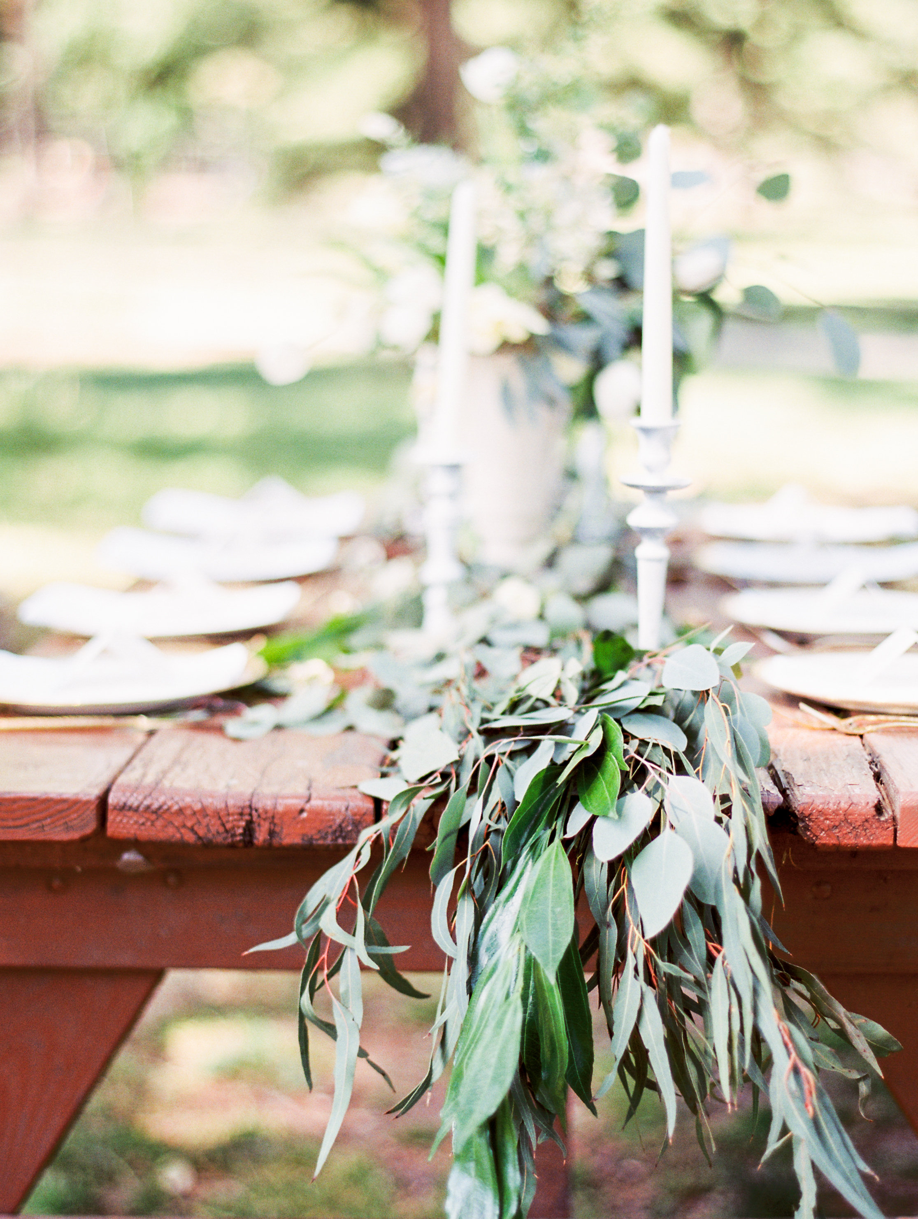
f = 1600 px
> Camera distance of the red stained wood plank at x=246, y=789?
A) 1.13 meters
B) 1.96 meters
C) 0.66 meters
A
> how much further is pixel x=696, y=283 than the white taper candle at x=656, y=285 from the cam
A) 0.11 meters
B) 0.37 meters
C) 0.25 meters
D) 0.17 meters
B
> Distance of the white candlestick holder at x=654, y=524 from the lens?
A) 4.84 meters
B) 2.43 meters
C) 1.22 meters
C
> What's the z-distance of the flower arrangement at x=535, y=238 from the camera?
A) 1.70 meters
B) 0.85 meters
A
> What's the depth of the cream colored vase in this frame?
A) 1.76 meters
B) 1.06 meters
A
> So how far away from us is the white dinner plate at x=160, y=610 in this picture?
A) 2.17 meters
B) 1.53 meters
B
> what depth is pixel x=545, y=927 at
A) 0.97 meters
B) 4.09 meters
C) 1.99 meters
A
